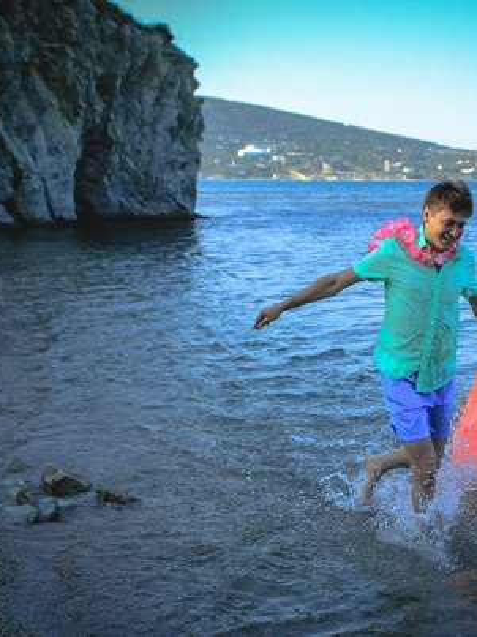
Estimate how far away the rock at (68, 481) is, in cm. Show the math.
Endpoints: (42, 471), (89, 490)
Real size ≈ 37.6 cm
Apparent size = sqrt((89 - 42)^2 + (490 - 471)^2) = 51 px
Focal length ≈ 690 px
Distance from the camera = focal length * real size / apparent size = 690 * 37.6 / 51 = 508.7 cm
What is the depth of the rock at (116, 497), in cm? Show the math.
Endpoints: (95, 492), (137, 501)
Real size ≈ 31.7 cm
Apparent size = sqrt((137 - 95)^2 + (501 - 492)^2) = 43 px
Distance from the camera = focal length * real size / apparent size = 690 * 31.7 / 43 = 508.7 cm
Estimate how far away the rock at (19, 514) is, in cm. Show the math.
Endpoints: (5, 511), (37, 511)
Real size ≈ 22.2 cm
Apparent size = 37 - 5 = 32 px
Distance from the camera = focal length * real size / apparent size = 690 * 22.2 / 32 = 478.7 cm
